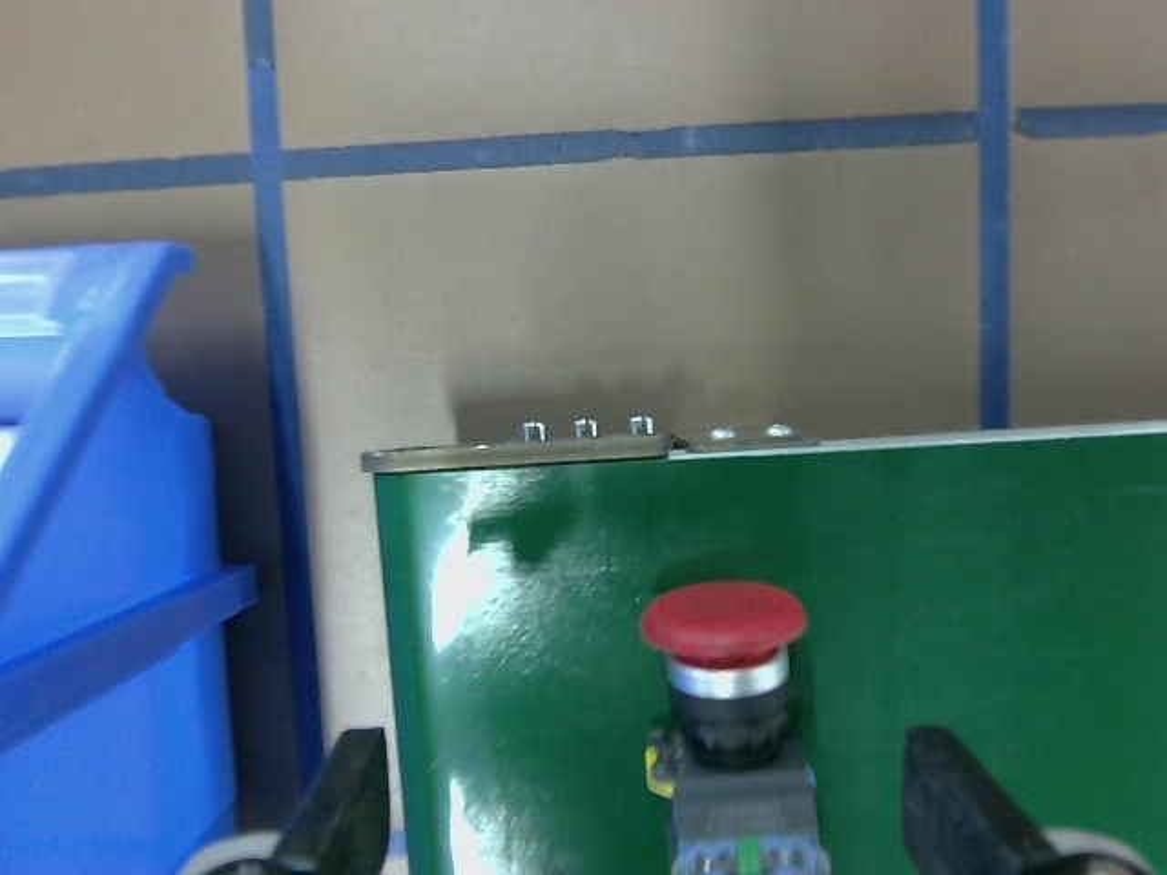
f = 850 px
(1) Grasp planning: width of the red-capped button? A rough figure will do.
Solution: 22 millimetres
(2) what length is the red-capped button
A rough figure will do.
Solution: 42 millimetres
